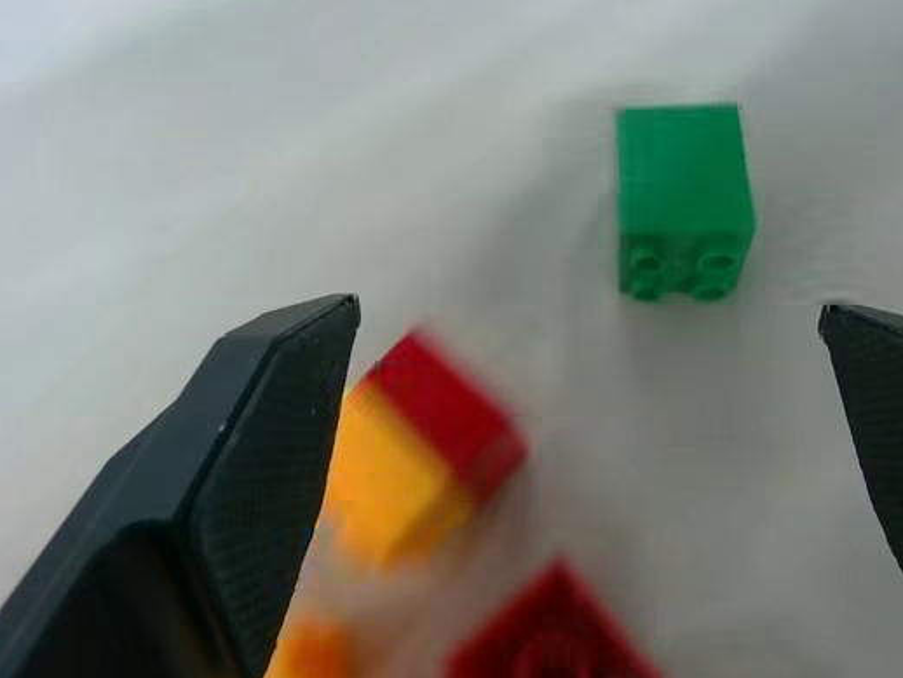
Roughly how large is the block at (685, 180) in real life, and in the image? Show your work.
Real size ~ 5.0 cm
Opposite edges: (685, 107), (687, 295)
Size in pixels = sqrt((687 - 685)**2 + (295 - 107)**2) = 188 px
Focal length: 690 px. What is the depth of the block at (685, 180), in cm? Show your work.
Distance = focal length * real size / size in pixels = 690 * 5.0 / 188 = 18.4 cm
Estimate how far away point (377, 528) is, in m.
0.133
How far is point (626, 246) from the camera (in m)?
0.171
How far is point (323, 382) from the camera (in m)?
0.087
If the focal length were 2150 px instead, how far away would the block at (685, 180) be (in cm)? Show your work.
Distance = focal length * real size / size in pixels = 2150 * 5.0 / 188 = 57.2 cm
